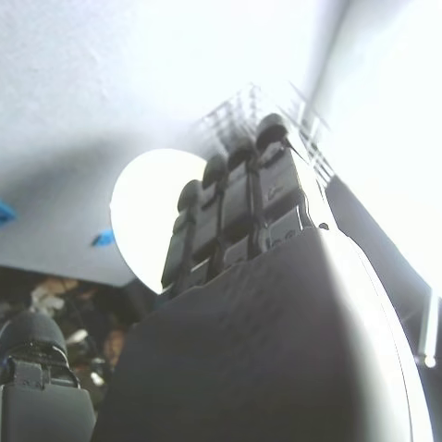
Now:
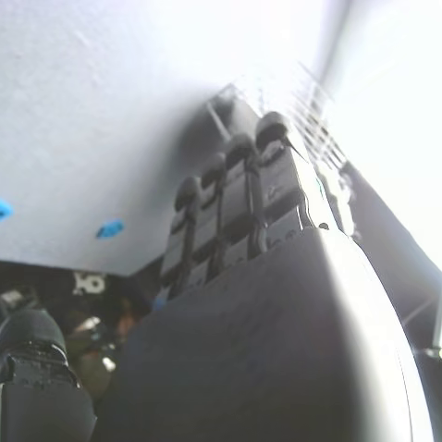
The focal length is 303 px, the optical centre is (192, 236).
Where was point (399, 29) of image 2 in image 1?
[381, 55]
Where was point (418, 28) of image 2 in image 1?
[398, 54]
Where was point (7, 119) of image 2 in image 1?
[20, 128]
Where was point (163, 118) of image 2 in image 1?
[163, 131]
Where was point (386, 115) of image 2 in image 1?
[370, 133]
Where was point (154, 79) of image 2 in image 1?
[157, 95]
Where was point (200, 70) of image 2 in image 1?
[199, 88]
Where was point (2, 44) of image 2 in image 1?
[22, 59]
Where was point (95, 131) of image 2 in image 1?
[100, 142]
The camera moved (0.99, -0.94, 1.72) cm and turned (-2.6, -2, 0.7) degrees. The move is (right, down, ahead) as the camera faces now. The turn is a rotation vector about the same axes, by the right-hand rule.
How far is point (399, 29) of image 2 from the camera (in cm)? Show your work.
In image 1: (381, 55)
Lens distortion: small
Without the rotation = (381, 55) rotated by (2.6, 2, -0.7) degrees = (399, 29)
Shift in x = 399 - 399 = 0 px, too small to triangulate
Depth ~ 41.7 cm
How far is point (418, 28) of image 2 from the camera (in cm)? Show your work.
In image 1: (398, 54)
Lens distortion: too large to triangulate
Depth ~ 40.1 cm
